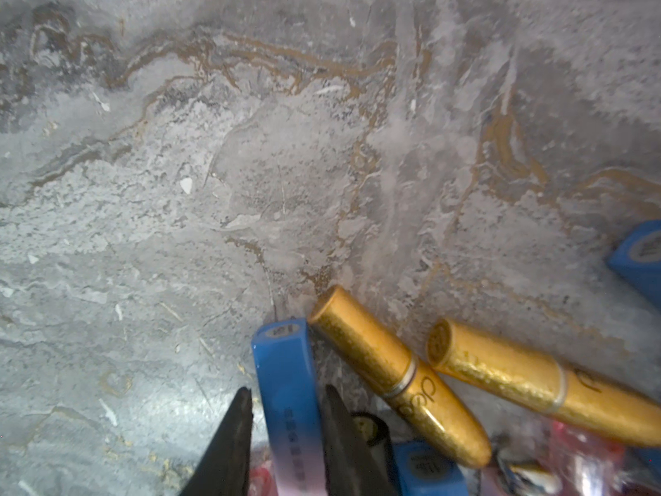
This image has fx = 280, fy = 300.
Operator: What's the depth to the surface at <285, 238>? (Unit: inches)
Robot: 4.3 inches or so.
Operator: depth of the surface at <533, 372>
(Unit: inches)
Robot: Depth: 3.9 inches.
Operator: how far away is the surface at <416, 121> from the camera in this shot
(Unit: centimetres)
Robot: Approximately 11.0 centimetres.
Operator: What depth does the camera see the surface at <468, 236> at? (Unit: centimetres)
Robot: Roughly 11.4 centimetres from the viewpoint.
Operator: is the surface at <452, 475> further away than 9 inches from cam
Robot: no
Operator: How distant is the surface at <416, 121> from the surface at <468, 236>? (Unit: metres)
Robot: My estimate is 0.045 metres.
